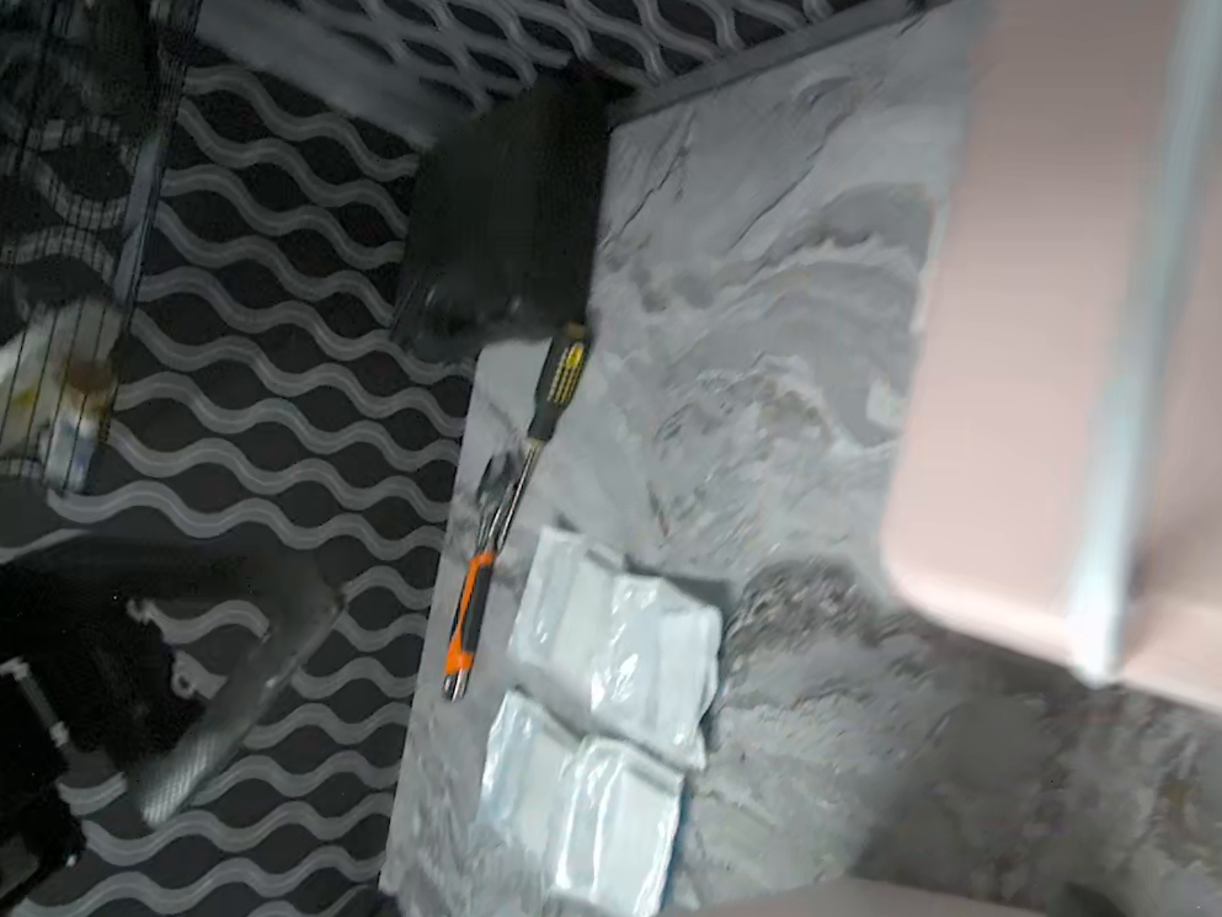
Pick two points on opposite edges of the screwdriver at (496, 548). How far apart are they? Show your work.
Real span ≈ 30.7 cm
Edge pixels: (444, 690), (579, 323)
Apparent span = sqrt((579 - 444)^2 + (690 - 323)^2) = 391 px
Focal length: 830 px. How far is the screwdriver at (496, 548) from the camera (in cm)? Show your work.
Distance = focal length * real span / apparent span = 830 * 30.7 / 391 = 65.2 cm
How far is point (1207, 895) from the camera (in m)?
0.310
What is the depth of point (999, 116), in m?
0.250
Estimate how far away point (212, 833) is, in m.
0.702
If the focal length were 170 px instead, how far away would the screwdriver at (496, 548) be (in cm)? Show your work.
Distance = focal length * real span / apparent span = 170 * 30.7 / 391 = 13.3 cm
